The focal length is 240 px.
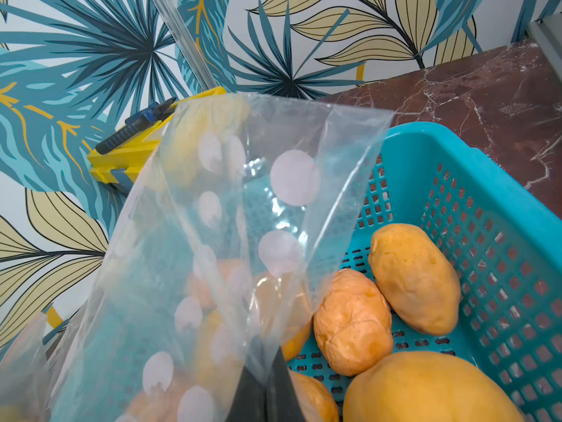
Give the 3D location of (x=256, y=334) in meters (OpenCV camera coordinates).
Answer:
(-0.009, 0.042, 0.084)

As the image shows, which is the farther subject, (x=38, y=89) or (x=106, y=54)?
(x=106, y=54)

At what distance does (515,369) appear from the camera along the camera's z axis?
15.6cm

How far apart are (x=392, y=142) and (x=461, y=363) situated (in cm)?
17.1

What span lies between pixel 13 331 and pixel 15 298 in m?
0.054

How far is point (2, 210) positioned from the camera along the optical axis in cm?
37.7

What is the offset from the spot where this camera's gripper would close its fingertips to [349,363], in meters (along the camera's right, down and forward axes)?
(0.056, 0.053, 0.080)

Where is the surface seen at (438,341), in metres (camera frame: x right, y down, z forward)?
(0.128, 0.100, 0.205)

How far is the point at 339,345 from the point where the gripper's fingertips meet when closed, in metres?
0.107

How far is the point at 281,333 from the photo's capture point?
0.084 meters

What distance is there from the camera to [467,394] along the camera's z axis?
132 mm

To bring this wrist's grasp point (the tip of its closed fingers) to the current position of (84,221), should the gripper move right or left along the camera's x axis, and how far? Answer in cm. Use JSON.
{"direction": "left", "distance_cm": 41.9}

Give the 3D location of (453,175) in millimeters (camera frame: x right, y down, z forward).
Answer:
(135, -26, 197)

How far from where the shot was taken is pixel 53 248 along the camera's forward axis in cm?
43.4

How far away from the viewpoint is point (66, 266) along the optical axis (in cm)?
45.0

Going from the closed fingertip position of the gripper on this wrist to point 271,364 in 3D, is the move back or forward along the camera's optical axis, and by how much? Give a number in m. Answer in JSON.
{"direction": "back", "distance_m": 0.019}

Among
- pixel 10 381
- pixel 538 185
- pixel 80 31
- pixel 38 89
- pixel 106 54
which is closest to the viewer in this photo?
pixel 538 185

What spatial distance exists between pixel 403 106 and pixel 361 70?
20.1cm

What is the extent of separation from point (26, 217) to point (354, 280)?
1.871 feet

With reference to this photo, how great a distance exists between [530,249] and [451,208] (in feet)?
0.221

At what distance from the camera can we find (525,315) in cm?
14.7

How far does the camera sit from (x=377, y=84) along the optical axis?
1.798 feet

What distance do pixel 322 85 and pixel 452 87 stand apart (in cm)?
30.8

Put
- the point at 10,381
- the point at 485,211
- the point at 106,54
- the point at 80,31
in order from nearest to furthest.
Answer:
the point at 485,211, the point at 10,381, the point at 80,31, the point at 106,54

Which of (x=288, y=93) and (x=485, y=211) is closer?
(x=485, y=211)

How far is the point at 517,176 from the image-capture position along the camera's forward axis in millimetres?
279
